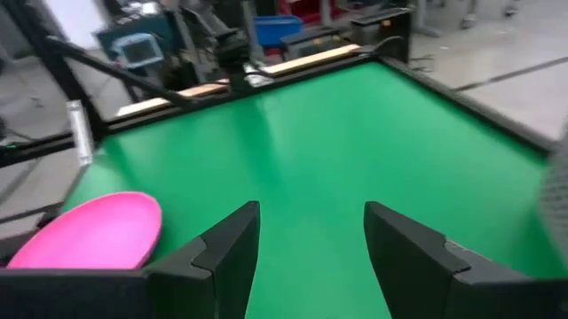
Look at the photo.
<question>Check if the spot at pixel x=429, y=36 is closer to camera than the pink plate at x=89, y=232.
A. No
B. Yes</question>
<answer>A. No</answer>
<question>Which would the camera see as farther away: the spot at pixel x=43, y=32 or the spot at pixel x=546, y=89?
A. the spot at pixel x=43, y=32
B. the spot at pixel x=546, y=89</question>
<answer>B. the spot at pixel x=546, y=89</answer>
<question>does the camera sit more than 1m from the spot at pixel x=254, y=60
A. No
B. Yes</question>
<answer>A. No</answer>
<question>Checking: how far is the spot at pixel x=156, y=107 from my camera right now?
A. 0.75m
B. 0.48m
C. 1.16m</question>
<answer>A. 0.75m</answer>
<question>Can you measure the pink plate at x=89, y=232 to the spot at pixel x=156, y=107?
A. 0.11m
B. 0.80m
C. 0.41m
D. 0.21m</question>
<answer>C. 0.41m</answer>
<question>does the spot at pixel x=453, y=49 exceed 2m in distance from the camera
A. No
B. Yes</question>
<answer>B. Yes</answer>
